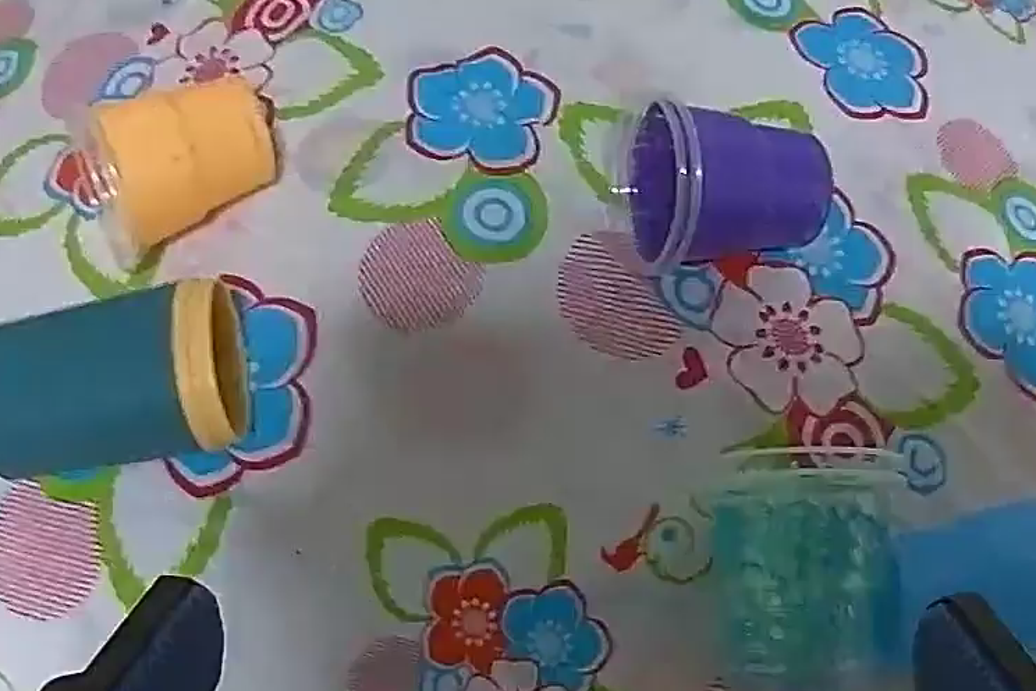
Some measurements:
Q1. Is the purple cup lost if only the left half of the frame is kept?
A1. yes

Q2. With pixel columns counted from the left edge, is the centre column minus the purple cup's column positive or negative?
A2. negative

